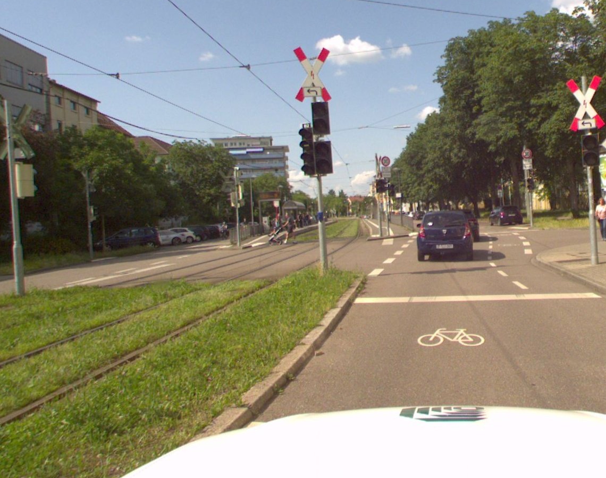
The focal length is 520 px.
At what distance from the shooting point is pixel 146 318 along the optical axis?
8.89m

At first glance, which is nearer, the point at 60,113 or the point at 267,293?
the point at 267,293

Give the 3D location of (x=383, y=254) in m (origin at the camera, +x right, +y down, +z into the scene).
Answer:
(2.92, 0.56, 17.99)

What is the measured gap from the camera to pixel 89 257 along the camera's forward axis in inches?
1383

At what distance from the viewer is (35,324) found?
31.0 ft

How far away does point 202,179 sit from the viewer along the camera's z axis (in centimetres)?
7478

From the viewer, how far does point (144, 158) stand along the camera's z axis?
5406cm

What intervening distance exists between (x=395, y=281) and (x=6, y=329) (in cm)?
644

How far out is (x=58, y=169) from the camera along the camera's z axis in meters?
39.0

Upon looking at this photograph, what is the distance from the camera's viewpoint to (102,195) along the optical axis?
35.6 m

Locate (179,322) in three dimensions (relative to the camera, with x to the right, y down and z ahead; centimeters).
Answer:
(-166, 118, 832)

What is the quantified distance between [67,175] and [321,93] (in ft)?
104

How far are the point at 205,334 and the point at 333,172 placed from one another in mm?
6057

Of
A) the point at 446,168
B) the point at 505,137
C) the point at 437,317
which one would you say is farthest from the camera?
the point at 446,168

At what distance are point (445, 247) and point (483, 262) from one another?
126 centimetres

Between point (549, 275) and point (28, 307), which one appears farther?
point (28, 307)

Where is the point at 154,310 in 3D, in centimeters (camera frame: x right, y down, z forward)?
(-225, 114, 947)

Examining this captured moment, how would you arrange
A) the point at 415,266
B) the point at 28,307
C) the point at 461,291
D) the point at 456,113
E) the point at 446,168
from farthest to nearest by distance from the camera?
the point at 446,168
the point at 456,113
the point at 415,266
the point at 28,307
the point at 461,291

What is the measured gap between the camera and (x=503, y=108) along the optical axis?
32.8m

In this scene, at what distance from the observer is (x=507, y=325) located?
635 cm

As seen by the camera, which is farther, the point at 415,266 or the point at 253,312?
the point at 415,266

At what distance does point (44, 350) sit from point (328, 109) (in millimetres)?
7221

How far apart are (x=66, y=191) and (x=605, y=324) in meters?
35.0
